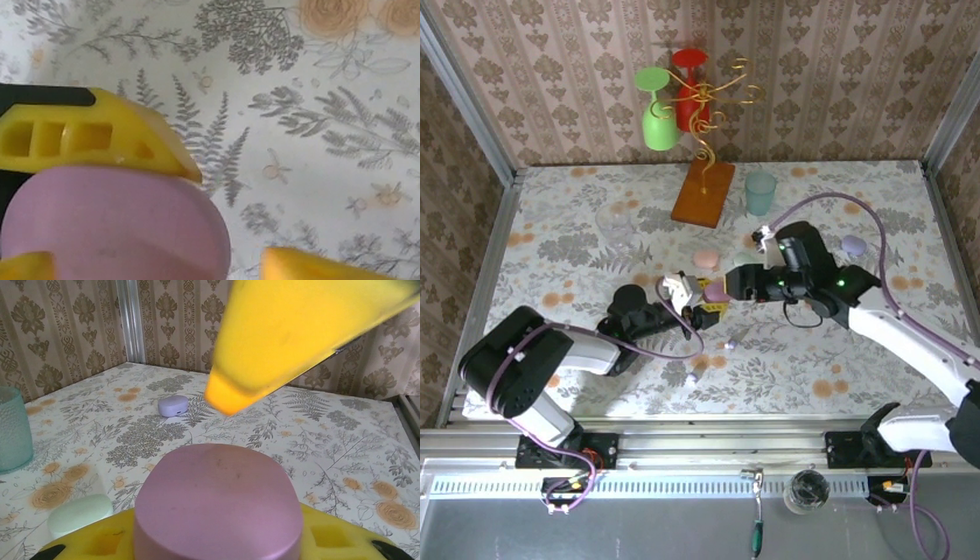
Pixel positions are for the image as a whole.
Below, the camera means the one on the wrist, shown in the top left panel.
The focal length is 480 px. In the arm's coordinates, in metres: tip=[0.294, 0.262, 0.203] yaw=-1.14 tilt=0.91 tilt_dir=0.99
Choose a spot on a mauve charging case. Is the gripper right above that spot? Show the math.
Mauve charging case: pixel (114, 257)
Spot straight below the gripper: (207, 267)
Gap right in the image ≈ -0.021 m
Gap up in the image ≈ 0.002 m
Image right, in the arm's axes = (cos(yaw), sin(yaw)) = (cos(-1.14), sin(-1.14)) = (0.418, -0.909)
Image up, in the arm's axes = (-sin(yaw), cos(yaw)) = (0.909, 0.418)
Move = gap right × image right + gap up × image up = -0.021 × (0.418, -0.909) + 0.002 × (0.909, 0.418) = (-0.007, 0.020) m
New position = tip + move = (0.294, 0.262) + (-0.007, 0.020) = (0.287, 0.282) m
Distance to move = √((-0.007)² + 0.020²) = 0.021 m
Lined up (within 0.02 m)? 0.021 ≥ 0.02, so no
